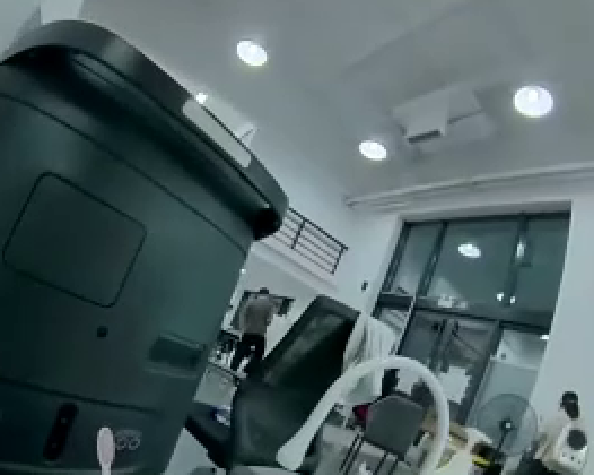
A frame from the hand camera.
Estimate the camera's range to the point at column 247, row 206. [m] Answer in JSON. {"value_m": 0.579}
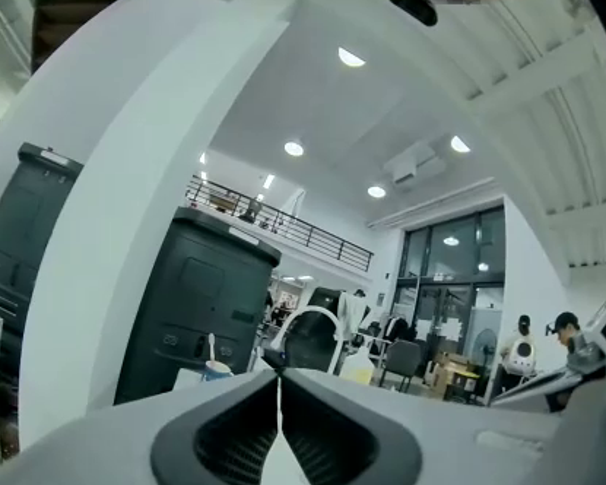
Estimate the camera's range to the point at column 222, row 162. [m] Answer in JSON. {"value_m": 5.807}
